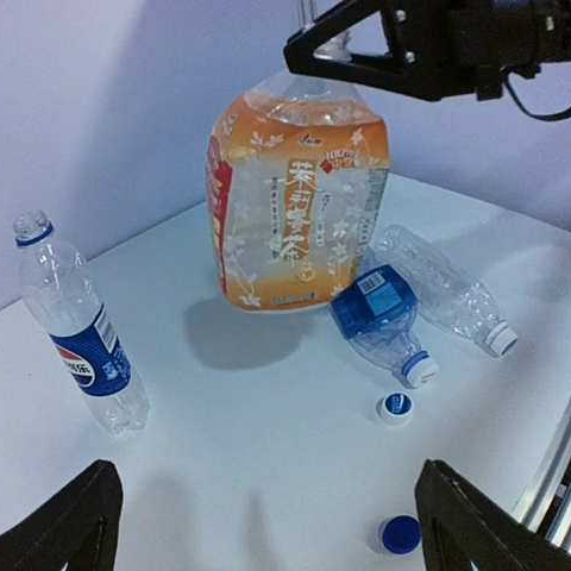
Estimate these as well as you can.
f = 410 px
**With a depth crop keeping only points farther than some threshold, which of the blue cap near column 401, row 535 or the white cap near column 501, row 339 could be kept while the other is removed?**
the white cap

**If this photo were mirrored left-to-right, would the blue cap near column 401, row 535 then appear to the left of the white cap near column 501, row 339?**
no

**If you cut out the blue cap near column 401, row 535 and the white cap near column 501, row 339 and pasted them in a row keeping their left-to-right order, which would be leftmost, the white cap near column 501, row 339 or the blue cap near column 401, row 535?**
the blue cap

